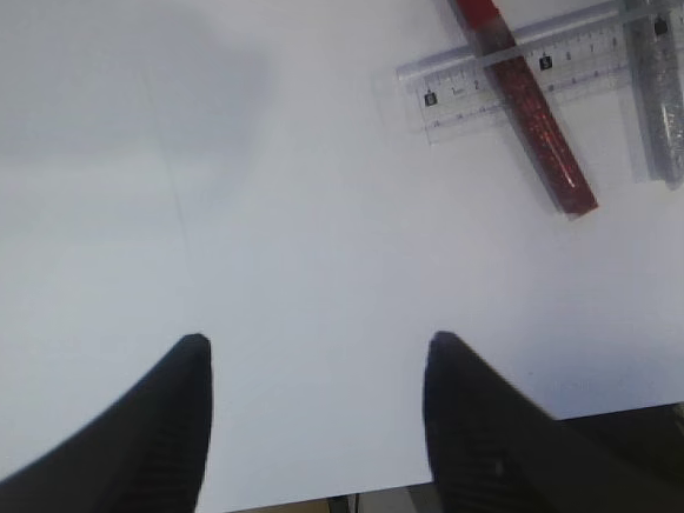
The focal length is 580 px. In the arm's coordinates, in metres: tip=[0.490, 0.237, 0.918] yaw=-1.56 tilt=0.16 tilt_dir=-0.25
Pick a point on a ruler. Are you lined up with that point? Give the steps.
Ruler: at (519, 68)
Going straight down, the gripper lands at: (301, 219)
Error right in the picture: about 0.092 m
Error up in the picture: about 0.068 m
Picture right, in the arm's axes = (cos(yaw), sin(yaw)) = (cos(-1.56), sin(-1.56)) = (0.011, -1.000)
Picture up, in the arm's axes = (-sin(yaw), cos(yaw)) = (1.000, 0.011)
Move = error right * picture right + error up * picture up = 0.092 * (0.011, -1.000) + 0.068 * (1.000, 0.011) = (0.069, -0.091) m
Goal = tip + move = (0.490, 0.237) + (0.069, -0.091) = (0.559, 0.146) m
Length of the move = sqrt(0.069^2 + (-0.091)^2) = 0.114 m
Lined up (within 0.02 m)? 0.114 >= 0.02, so no
